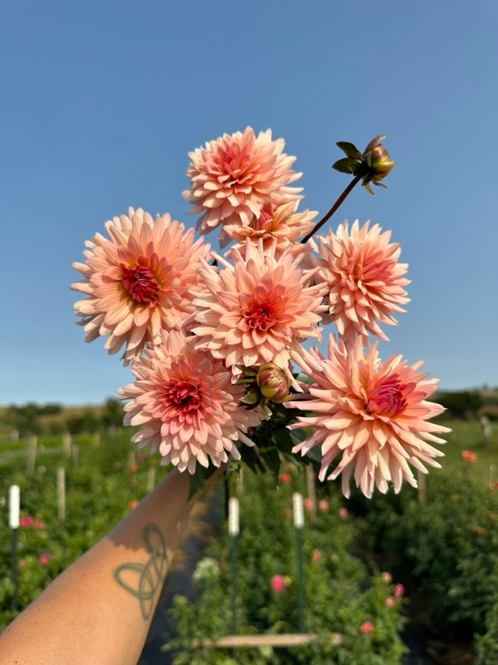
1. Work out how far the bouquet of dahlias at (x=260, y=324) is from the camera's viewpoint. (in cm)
53.2
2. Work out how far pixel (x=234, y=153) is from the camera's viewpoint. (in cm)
62.8
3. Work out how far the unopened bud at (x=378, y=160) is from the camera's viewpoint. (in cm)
57.0
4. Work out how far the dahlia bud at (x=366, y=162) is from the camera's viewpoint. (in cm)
57.8
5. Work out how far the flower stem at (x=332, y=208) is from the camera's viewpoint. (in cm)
60.6
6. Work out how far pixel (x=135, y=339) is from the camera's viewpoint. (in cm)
59.2
